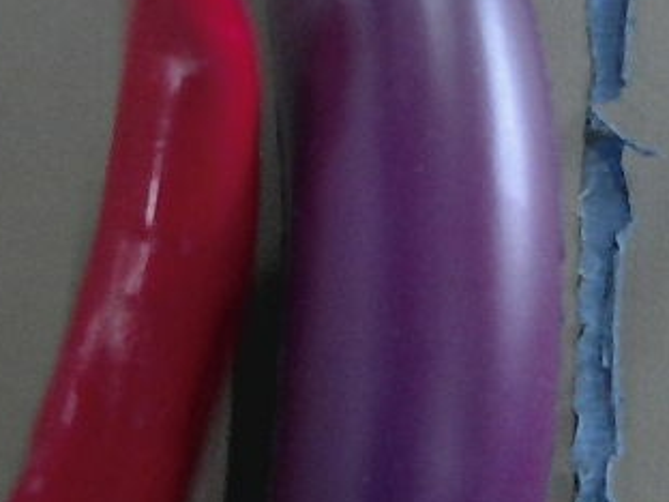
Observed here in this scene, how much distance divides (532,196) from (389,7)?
0.101 ft

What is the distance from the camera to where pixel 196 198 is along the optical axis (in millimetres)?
158

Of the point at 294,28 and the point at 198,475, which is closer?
the point at 294,28

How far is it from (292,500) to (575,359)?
0.066 m

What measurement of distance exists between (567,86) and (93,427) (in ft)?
0.328

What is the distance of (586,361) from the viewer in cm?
17.6

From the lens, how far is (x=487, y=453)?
0.405ft

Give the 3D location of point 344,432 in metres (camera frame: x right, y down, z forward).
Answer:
(0.001, 0.023, 0.127)

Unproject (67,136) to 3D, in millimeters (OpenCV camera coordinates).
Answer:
(-48, -21, 179)

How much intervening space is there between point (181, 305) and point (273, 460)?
0.031 metres

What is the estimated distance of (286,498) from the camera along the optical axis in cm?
13.4

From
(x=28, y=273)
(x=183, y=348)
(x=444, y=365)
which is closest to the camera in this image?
(x=444, y=365)

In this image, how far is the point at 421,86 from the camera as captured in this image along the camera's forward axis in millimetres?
127

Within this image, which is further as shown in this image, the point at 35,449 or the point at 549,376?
the point at 35,449

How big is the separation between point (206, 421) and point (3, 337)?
4.2 cm

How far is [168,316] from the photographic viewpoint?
0.157 meters

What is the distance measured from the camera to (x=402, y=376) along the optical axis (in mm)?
124

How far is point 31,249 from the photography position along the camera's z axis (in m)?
0.178

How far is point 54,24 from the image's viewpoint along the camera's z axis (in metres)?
0.179

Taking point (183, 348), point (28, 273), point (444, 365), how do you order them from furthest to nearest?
point (28, 273), point (183, 348), point (444, 365)

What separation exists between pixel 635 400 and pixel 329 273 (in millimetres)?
73

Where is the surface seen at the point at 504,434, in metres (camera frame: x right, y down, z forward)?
(0.021, 0.022, 0.124)
